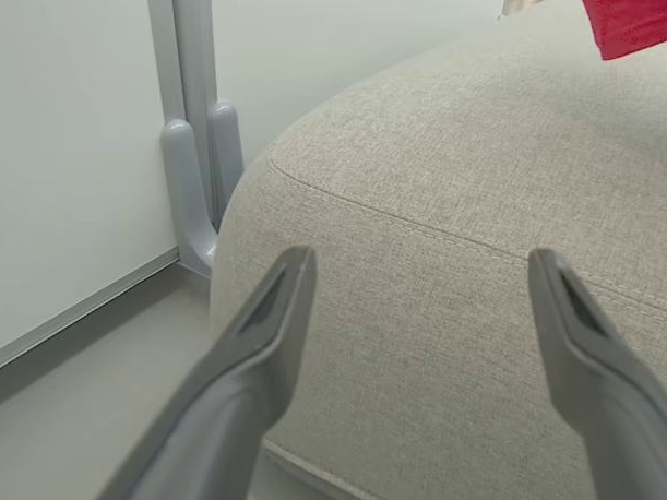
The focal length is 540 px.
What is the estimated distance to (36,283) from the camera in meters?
0.54

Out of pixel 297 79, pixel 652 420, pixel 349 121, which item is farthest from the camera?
pixel 297 79

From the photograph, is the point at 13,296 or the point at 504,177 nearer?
the point at 504,177

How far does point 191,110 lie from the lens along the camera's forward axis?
0.62 m

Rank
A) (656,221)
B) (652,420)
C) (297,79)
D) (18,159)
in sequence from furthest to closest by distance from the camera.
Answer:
1. (297,79)
2. (18,159)
3. (656,221)
4. (652,420)

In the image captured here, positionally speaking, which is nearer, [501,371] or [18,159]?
[501,371]

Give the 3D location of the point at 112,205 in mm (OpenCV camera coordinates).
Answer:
(-225, -46, 583)

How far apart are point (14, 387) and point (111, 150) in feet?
0.88

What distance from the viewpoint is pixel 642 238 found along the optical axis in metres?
0.26

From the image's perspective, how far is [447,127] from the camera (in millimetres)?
341

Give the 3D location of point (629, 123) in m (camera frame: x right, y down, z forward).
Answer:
(0.203, -0.087, 0.341)

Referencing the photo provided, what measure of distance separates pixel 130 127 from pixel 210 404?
54.6 centimetres

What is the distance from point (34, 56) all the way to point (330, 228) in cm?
32.0

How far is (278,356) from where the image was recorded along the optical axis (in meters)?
0.08

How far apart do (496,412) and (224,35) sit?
52.0cm

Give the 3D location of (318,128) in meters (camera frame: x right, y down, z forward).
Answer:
(-0.009, -0.084, 0.369)

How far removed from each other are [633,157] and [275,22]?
0.50 meters

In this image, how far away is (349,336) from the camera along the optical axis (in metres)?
0.32

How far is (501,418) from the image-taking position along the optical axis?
0.914 ft

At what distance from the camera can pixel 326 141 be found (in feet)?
1.15

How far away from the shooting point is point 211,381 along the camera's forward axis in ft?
0.25

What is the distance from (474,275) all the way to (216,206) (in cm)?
49.3

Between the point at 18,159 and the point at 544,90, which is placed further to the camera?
the point at 18,159
